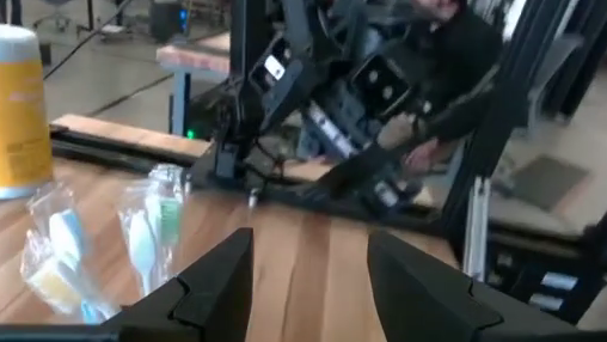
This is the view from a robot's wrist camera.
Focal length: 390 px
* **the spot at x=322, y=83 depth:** 0.354 meters
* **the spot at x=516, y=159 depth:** 3.876 meters
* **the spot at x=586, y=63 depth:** 4.373 meters
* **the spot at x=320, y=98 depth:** 0.356 meters
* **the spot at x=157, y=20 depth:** 4.824 meters
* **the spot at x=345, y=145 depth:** 0.349 meters
